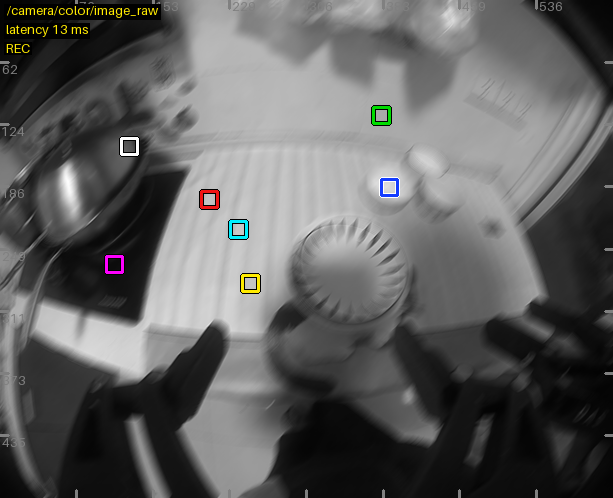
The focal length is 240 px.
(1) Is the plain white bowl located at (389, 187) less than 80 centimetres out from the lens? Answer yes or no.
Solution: yes
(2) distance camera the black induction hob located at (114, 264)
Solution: 37.4 centimetres
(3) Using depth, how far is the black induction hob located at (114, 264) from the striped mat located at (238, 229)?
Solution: 28.9 centimetres
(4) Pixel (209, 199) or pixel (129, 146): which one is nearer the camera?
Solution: pixel (129, 146)
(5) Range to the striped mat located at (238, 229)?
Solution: 43.4 centimetres
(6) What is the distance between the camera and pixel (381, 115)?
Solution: 47.5 centimetres
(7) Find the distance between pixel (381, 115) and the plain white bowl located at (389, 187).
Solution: 19.1 centimetres
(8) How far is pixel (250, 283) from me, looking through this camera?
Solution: 38.6 centimetres
